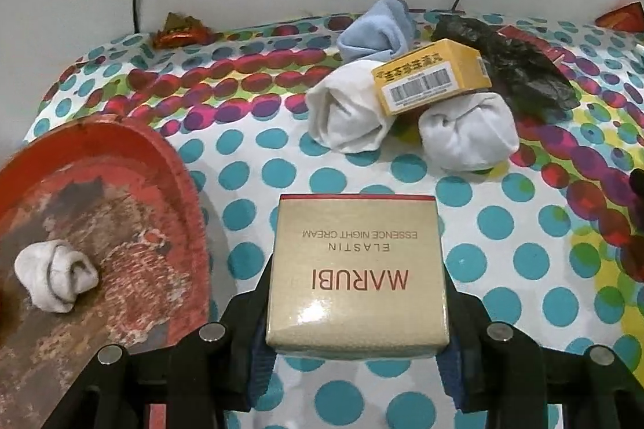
Input: Which side is the gold MARUBI cream box seen at column 356, row 288 on compared to the round red tray seen at column 102, row 183 in the image, right or left?
Output: right
Input: In the wrist camera image, does the round red tray seen at column 102, row 183 need to be moved right or left to be at the yellow box seen at column 446, row 68?
Output: right
Input: If someone slid the yellow box seen at column 446, row 68 over to the round red tray seen at column 102, row 183, would it travel up or down in the frame?
Output: down
Input: Is the gold MARUBI cream box seen at column 356, row 288 too wide for gripper fingers that max out at 2 cm? Answer yes or no.
Output: yes
Input: Direction in the image for moving the round red tray seen at column 102, row 183 to the gold MARUBI cream box seen at column 356, row 288? Answer up or down.
Output: down
Input: How does the gold MARUBI cream box seen at column 356, row 288 compare with the round red tray seen at column 102, row 183 in distance from the camera? Answer farther or closer.
Output: closer
